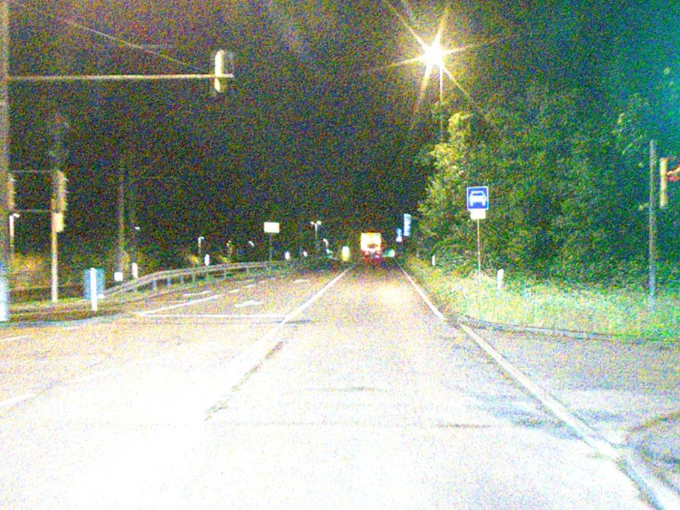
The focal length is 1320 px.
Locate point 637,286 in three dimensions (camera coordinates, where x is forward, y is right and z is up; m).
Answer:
(28.61, 6.41, -0.65)

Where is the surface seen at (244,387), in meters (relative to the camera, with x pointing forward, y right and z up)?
(15.85, -1.15, -1.52)

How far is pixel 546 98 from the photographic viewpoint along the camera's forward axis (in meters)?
35.0

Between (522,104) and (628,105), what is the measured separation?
3.91 m

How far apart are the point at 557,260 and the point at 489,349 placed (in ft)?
46.0

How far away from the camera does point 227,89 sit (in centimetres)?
2993

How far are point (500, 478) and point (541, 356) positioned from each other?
11.1 metres

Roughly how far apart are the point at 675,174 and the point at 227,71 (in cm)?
1052

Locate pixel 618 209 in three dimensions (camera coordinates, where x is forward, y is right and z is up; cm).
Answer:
(3045, 639, 100)

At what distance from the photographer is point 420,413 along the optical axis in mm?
13321

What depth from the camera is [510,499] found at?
8733mm

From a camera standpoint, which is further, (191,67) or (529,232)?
(529,232)

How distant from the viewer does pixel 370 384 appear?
16322mm

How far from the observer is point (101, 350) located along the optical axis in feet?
69.0

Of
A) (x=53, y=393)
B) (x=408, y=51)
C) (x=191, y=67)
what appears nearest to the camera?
(x=53, y=393)

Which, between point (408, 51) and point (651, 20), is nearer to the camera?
point (651, 20)

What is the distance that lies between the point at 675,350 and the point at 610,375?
20.1ft

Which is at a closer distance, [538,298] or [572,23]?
[538,298]

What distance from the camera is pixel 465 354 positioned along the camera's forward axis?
822 inches

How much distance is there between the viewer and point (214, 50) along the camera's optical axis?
79.5 ft

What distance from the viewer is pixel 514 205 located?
3509cm

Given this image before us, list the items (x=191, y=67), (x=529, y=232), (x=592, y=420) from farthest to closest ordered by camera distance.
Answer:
(x=529, y=232) → (x=191, y=67) → (x=592, y=420)

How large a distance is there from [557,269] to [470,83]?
1956 centimetres
